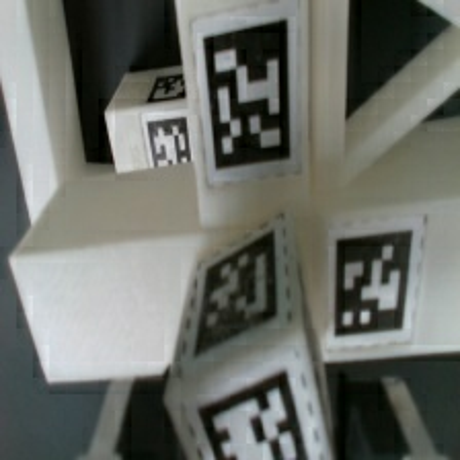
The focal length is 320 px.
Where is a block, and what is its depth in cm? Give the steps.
Position in the image: (243, 385)
Edges: (176, 358), (304, 336)
Size in the image = √((304 - 176)² + (358 - 336)²) = 130 px
True size ≈ 3.0 cm
Distance = focal length · true size / size in the image = 320 · 3.0 / 130 = 7.4 cm
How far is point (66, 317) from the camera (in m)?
0.11
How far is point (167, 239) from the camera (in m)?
0.10
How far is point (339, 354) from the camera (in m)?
0.11
